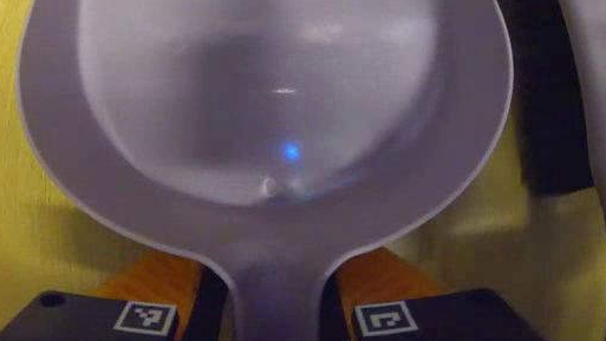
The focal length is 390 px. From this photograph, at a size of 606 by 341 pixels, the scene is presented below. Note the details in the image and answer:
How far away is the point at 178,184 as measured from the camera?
16.0cm

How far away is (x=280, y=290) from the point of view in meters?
0.12

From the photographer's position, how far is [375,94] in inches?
6.66

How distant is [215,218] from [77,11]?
0.13 metres

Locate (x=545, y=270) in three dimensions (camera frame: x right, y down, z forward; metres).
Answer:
(0.150, 0.081, 0.195)

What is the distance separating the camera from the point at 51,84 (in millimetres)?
131

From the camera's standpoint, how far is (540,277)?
19.5cm

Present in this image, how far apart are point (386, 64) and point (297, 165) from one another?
0.07m

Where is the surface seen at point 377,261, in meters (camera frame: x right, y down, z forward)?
(0.025, 0.035, 0.122)

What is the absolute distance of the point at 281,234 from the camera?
0.443ft

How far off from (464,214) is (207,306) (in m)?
0.14

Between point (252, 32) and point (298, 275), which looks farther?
point (252, 32)

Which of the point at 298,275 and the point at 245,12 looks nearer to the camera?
the point at 298,275

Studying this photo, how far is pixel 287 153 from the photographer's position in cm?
16.7

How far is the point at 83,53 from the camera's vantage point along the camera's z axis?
5.80 inches

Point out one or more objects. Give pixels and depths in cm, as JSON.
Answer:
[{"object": "pale purple dustpan", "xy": [267, 59], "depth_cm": 16.2}]
